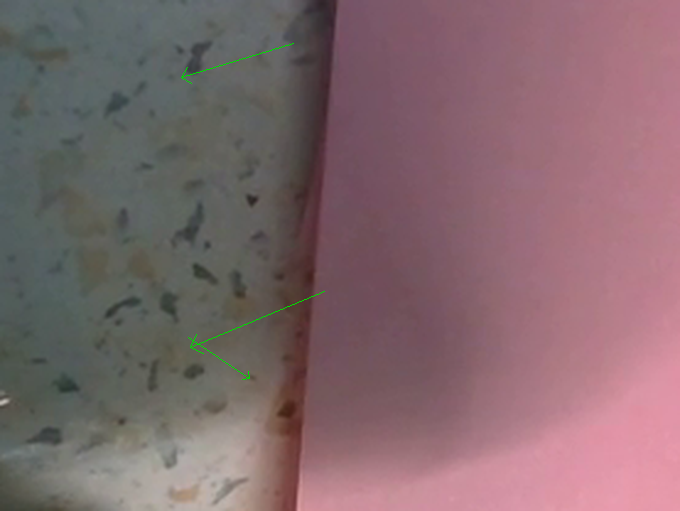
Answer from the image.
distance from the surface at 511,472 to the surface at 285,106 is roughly 0.060 metres
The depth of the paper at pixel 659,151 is 0.108 metres.
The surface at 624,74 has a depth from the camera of 0.100 metres.
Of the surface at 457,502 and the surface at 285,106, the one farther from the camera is the surface at 457,502.
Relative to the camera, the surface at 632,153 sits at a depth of 0.106 metres.
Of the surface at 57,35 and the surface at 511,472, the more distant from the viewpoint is the surface at 511,472.
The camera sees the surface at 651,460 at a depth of 0.134 metres.
